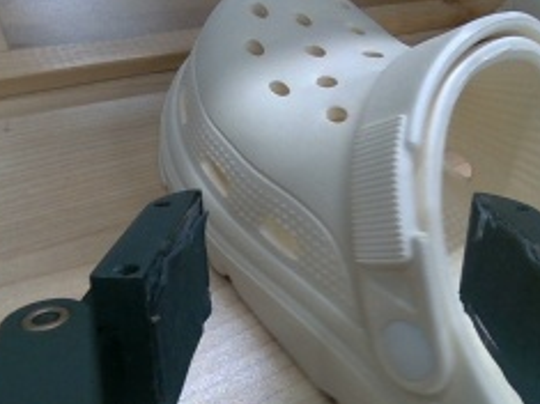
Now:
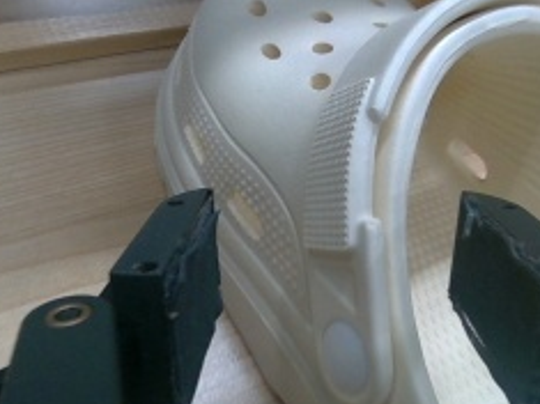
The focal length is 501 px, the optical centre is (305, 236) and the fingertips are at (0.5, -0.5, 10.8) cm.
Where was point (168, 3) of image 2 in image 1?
[167, 30]
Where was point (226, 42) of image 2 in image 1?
[231, 80]
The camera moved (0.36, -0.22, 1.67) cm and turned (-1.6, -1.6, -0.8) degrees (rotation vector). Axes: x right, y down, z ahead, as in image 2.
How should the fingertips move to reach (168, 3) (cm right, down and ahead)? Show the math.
Match in image 1: (167, 30)
Lens distortion: small
With the camera's turn undone = (167, 30) rotated by (1.6, 1.6, 0.8) degrees = (183, 13)
Disparity in x = 183 − 168 = 15 px
Pixels from centre = 183 − 305 = -122 px
Depth = (focal length × move right − pixels from centre × move ahead) / disparity = (501 × 0.36 − (-122) × 1.67) / 15 = (180.36 − (-203.74)) / 15 = 384.1 / 15 = 25.6 cm
Right of the camera ≈ -7.1 cm
Down from the camera ≈ -12.1 cm
From the fingertips = (right, down, depth) − fingertips = (-7.1, -12.1, 25.6) − (0.5, -0.5, 10.8) = (-7.6, -11.6, 14.8) cm
Is that point where the fingertips would close? no
